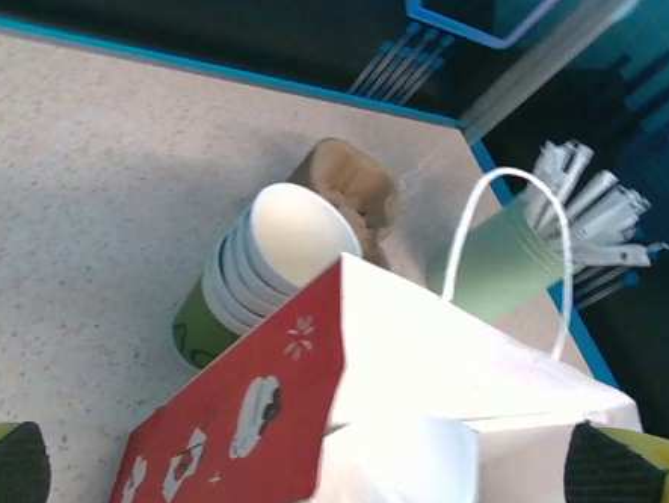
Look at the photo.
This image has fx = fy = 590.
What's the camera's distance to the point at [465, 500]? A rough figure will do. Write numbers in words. Two hundred forty-six millimetres.
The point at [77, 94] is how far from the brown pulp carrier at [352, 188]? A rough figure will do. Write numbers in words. Two hundred ninety-seven millimetres.
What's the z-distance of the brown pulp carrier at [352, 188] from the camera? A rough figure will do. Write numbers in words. Six hundred thirty millimetres.
